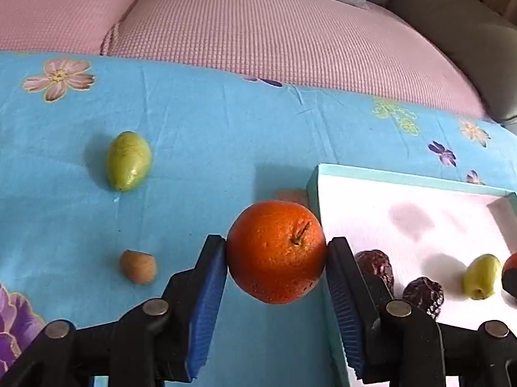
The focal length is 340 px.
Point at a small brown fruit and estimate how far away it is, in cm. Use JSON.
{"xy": [137, 265], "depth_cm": 19.2}
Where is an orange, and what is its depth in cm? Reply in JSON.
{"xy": [277, 250], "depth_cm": 10.7}
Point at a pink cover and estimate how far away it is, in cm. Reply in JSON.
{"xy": [265, 31], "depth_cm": 50.7}
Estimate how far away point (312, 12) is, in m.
0.606
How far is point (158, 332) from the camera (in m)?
0.067
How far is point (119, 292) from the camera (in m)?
0.192
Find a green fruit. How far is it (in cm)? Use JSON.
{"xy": [129, 159], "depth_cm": 24.0}
